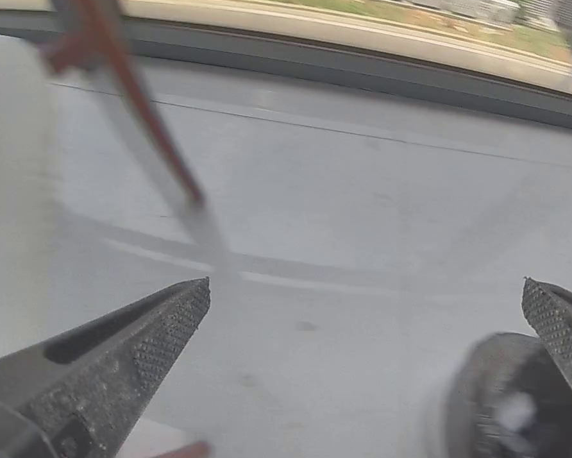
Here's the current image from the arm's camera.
> Depth reading at the spot at (197, 127)? Roughly is fine.
708mm
> how far the spot at (158, 181) from the spot at (330, 41)
Roughly is fine.
506mm
> Looking at this photo, what's the depth of the spot at (158, 181)? Roughly is fine.
663mm
